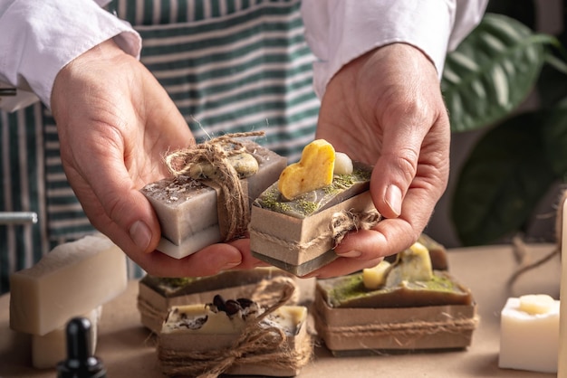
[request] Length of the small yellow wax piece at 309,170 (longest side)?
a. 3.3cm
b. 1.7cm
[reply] a
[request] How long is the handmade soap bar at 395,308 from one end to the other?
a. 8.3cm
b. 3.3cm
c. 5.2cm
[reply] a
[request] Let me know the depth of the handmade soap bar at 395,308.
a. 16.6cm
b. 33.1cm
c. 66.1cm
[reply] c
